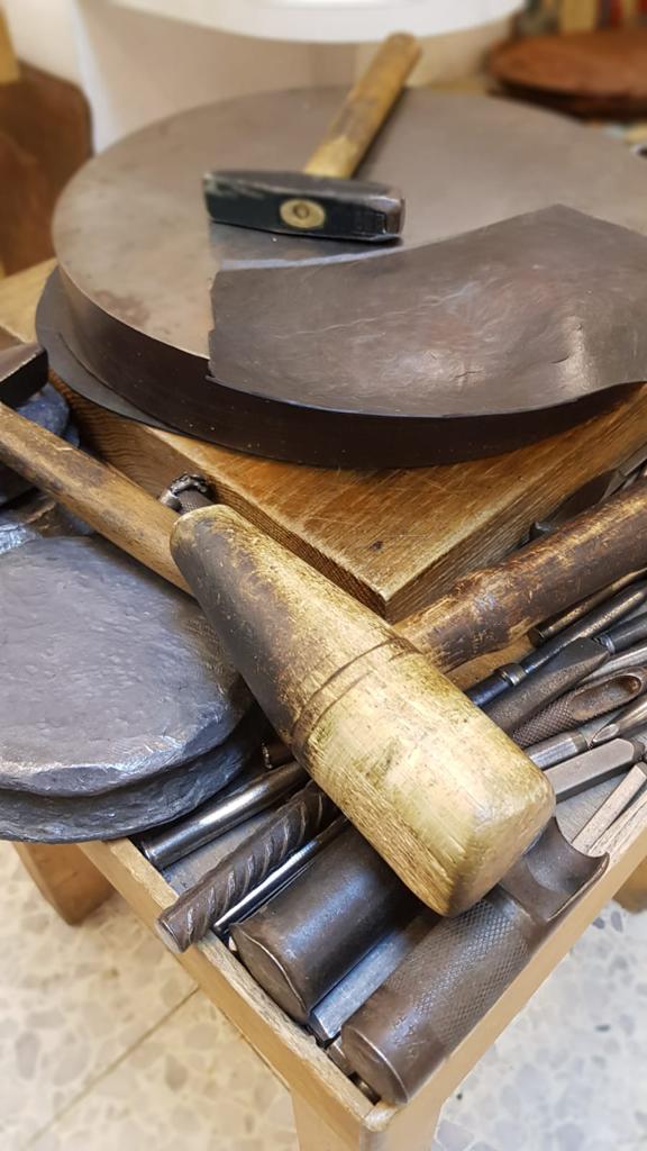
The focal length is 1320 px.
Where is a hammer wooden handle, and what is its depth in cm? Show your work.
Pixel: (365, 108)
Endpoints: (322, 175), (411, 36)
Apparent size = √((411 - 322)² + (175 - 36)²) = 165 px
Physical size ≈ 10.3 cm
Depth = focal length × physical size / apparent size = 1320 × 10.3 / 165 = 82.4 cm
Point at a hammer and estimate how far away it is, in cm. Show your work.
Pixel: (328, 169)
Endpoints: (262, 230), (418, 57)
Apparent size = √((418 - 262)² + (230 - 57)²) = 233 px
Physical size ≈ 12.6 cm
Depth = focal length × physical size / apparent size = 1320 × 12.6 / 233 = 71.4 cm
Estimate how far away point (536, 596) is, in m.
0.573
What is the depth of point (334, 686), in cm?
50.1
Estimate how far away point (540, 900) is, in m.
0.520
